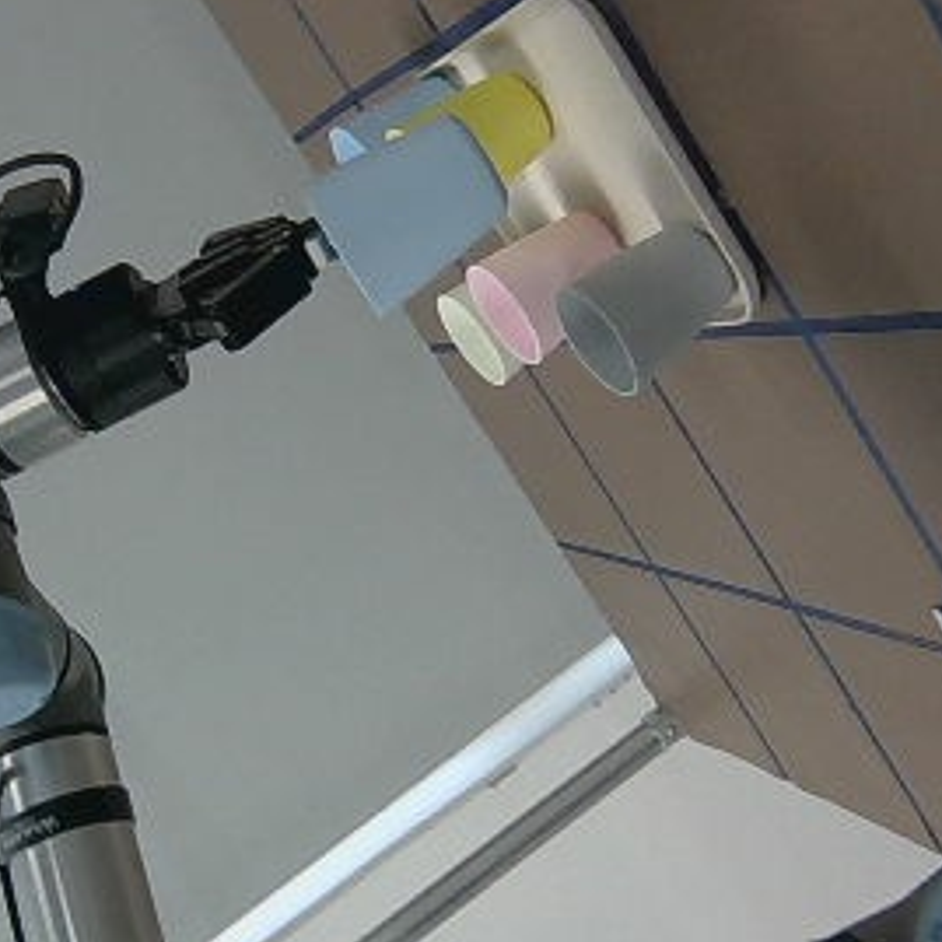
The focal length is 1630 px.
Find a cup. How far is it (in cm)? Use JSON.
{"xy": [635, 309], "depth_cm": 91.0}
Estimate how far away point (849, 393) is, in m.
0.905
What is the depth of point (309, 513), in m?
2.762
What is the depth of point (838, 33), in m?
0.706
